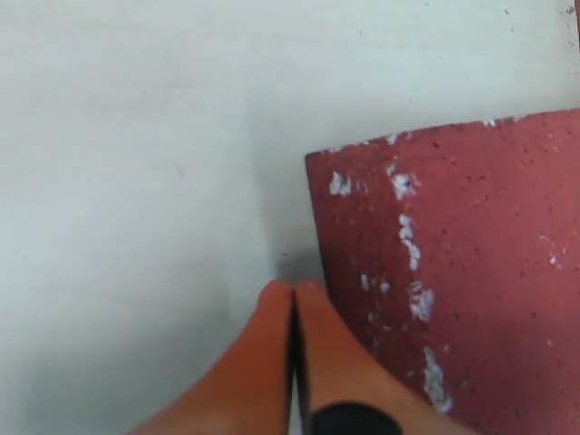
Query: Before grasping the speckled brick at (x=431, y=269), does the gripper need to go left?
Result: no
